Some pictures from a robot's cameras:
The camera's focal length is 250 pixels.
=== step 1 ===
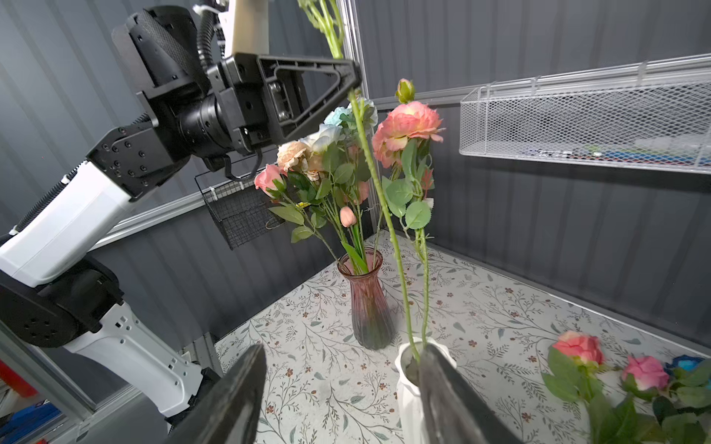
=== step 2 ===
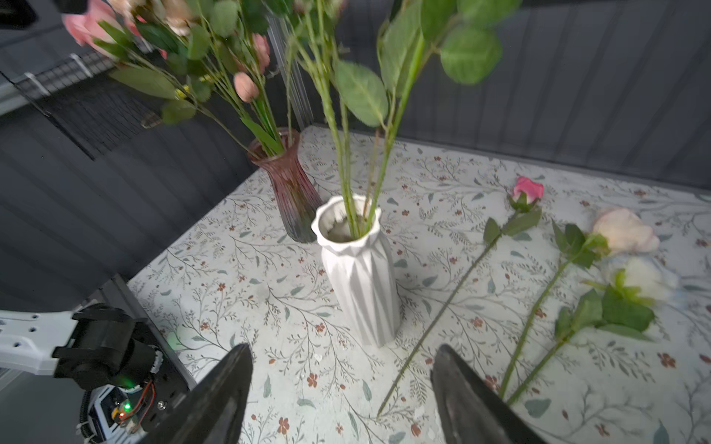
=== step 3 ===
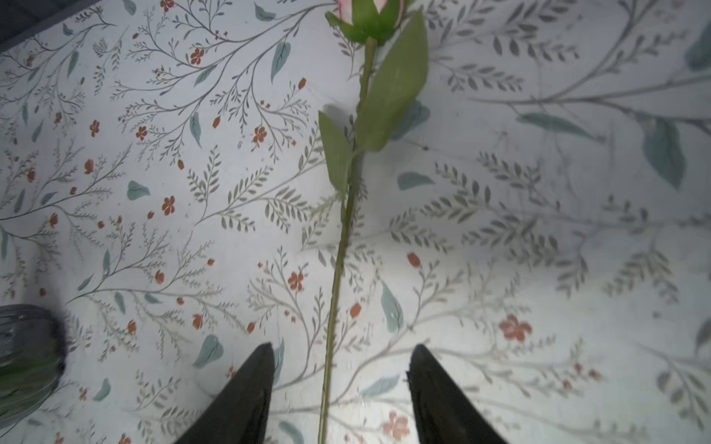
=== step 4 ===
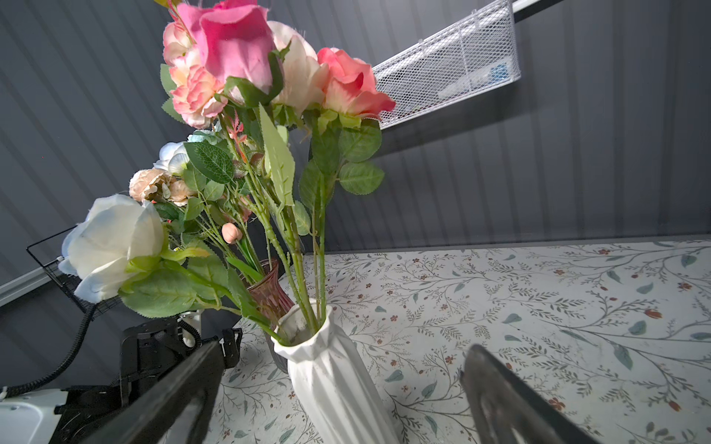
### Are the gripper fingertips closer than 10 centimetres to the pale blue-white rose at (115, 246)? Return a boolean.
false

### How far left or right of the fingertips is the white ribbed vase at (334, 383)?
The TCP must translate sideways to align with the white ribbed vase at (334, 383), by 0.6 centimetres left.

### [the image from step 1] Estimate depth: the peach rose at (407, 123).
The distance between the camera and the peach rose at (407, 123) comes out to 29.3 centimetres.

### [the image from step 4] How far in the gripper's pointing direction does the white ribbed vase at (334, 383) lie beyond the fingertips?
Looking down the gripper's axis, the fingertips are behind the white ribbed vase at (334, 383) by 8.9 centimetres.

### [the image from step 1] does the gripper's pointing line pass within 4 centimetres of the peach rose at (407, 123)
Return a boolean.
false

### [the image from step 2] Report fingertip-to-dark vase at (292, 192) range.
The distance separating the dark vase at (292, 192) from the fingertips is 40.2 centimetres.

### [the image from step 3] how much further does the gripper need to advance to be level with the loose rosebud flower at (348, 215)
Along where the gripper points, the separation between its tips and the loose rosebud flower at (348, 215) is 9.4 centimetres.

